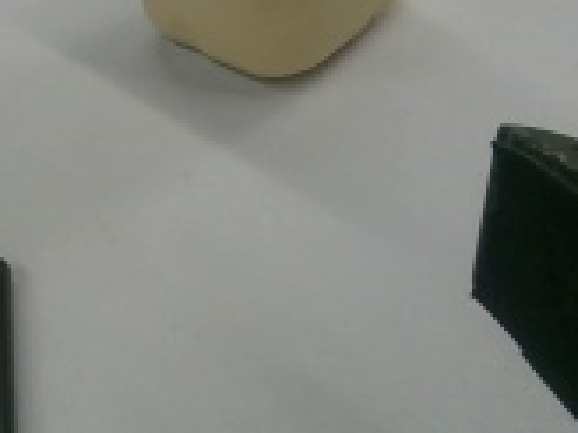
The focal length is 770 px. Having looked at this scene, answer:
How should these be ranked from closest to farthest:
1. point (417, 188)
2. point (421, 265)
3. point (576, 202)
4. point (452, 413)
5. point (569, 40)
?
point (576, 202) < point (452, 413) < point (421, 265) < point (417, 188) < point (569, 40)

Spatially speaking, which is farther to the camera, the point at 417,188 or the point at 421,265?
the point at 417,188

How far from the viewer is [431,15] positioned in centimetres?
30.8

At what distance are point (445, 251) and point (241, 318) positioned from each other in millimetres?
61

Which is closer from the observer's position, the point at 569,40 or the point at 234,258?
the point at 234,258

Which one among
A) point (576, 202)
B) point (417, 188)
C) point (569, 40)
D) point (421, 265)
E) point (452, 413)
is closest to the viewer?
point (576, 202)

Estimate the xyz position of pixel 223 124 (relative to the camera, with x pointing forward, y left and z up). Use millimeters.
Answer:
(270, 24, 32)

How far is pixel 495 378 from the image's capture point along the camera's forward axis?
0.657ft

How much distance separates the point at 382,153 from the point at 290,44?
0.161ft

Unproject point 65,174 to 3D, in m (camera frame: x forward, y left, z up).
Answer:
(0.258, 0.078, 0.015)

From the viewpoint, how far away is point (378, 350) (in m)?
0.207

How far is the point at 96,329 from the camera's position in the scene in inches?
8.43

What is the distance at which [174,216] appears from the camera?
0.794 feet

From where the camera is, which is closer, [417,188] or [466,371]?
[466,371]

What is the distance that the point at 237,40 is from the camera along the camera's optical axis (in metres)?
0.270

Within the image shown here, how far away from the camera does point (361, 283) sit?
221 mm

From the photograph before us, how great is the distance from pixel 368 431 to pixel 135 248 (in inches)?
3.52

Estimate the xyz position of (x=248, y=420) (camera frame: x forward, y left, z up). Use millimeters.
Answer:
(194, 11, -51)

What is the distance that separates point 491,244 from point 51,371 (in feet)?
0.467

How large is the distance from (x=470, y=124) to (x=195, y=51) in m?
0.109

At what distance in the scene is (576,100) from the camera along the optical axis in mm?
270

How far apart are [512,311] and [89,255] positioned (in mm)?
159

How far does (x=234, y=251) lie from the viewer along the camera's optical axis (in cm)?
23.1
